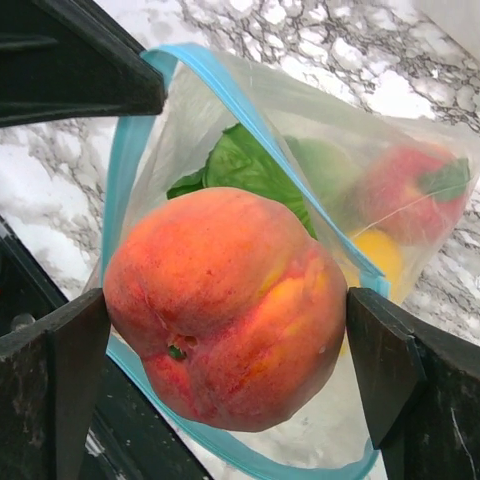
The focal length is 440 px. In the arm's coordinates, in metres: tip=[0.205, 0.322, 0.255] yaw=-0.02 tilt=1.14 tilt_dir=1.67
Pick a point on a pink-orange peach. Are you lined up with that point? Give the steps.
Pink-orange peach: at (224, 285)
Spot straight below the gripper: (230, 296)
Gap right in the picture: about 0.007 m
Gap up in the picture: about -0.002 m
Picture right, in the arm's axes = (cos(yaw), sin(yaw)) = (cos(-0.02), sin(-0.02)) = (1.000, -0.020)
Picture up, in the arm's axes = (-sin(yaw), cos(yaw)) = (0.020, 1.000)
Move = gap right * picture right + gap up * picture up = 0.007 * (1.000, -0.020) + (-0.002) * (0.020, 1.000) = (0.007, -0.002) m
New position = tip + move = (0.205, 0.322) + (0.007, -0.002) = (0.212, 0.320) m
Distance to move = sqrt(0.007^2 + (-0.002)^2) = 0.007 m
Lined up (within 0.02 m)? 0.007 < 0.02, so yes
